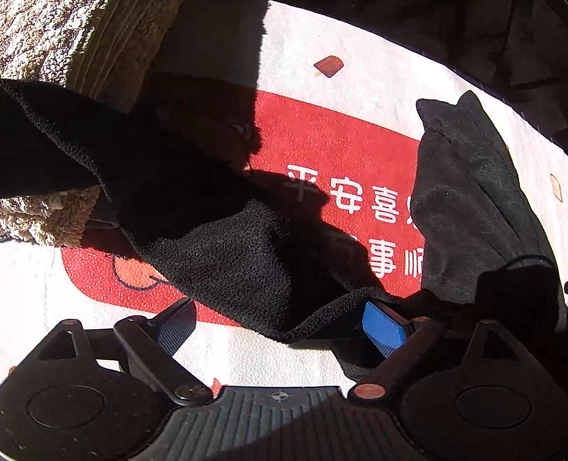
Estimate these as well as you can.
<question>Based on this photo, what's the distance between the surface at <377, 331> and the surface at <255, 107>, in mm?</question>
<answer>172 millimetres</answer>
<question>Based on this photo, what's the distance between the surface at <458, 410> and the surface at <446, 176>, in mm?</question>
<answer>210 millimetres</answer>
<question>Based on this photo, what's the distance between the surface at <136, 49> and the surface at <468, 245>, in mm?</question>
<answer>266 millimetres</answer>
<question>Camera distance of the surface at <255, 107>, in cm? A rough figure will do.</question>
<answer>21 centimetres</answer>
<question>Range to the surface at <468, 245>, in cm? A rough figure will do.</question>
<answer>20 centimetres</answer>
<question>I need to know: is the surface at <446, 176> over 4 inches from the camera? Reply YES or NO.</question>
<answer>YES</answer>
